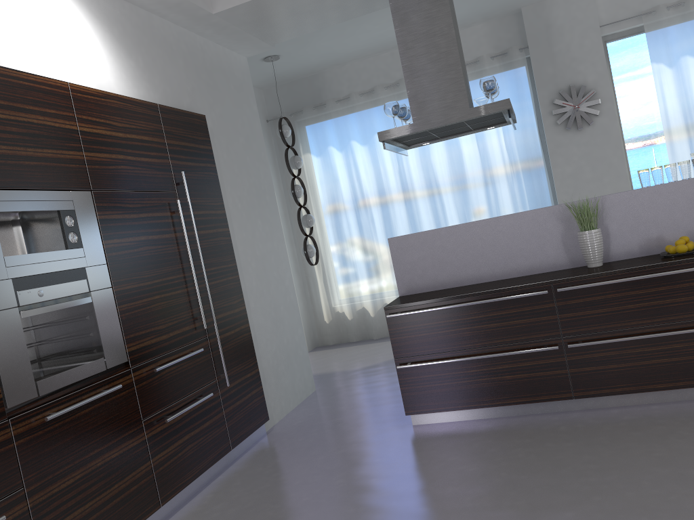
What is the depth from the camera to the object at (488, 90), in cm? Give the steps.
Opposite edges: (492, 75), (491, 101)
Actual size across the line of sight ≈ 19.1 cm
Size in the image = √((492 − 491)² + (101 − 75)²) = 26 px
Focal length ≈ 600 px
Depth = focal length × actual size / size in the image = 600 × 19.1 / 26 = 440.8 cm
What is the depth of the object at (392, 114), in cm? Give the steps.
Opposite edges: (396, 101), (394, 127)
Actual size across the line of sight ≈ 20.1 cm
Size in the image = √((396 − 394)² + (127 − 101)²) = 26 px
Depth = focal length × actual size / size in the image = 600 × 20.1 / 26 = 463.8 cm
